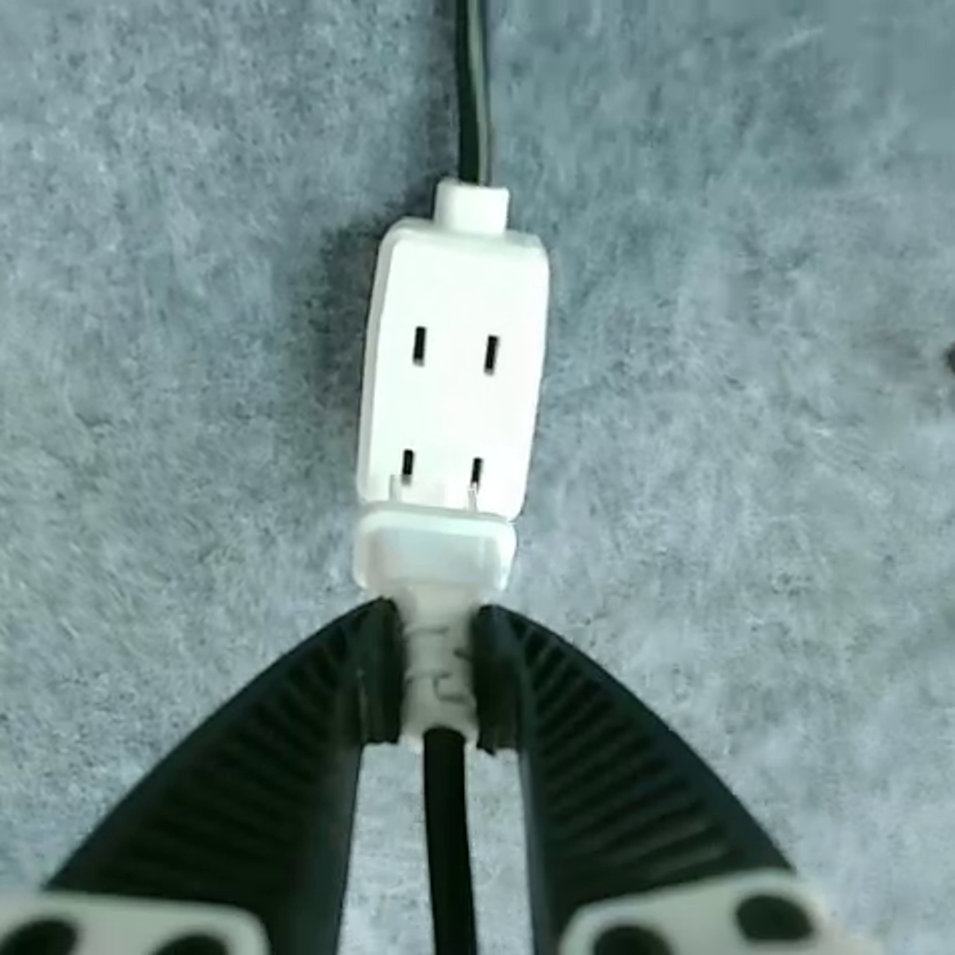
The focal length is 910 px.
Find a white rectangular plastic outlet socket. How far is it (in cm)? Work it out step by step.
Pixel: (463, 283)
Opposite edges: (437, 505), (470, 217)
Size in the image = √((470 − 437)² + (505 − 217)²) = 290 px
Actual size ≈ 4.6 cm
Depth = focal length × actual size ÷ size in the image = 910 × 4.6 ÷ 290 = 14.4 cm
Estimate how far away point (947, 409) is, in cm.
20.0
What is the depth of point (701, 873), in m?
0.081
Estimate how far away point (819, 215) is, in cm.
18.0
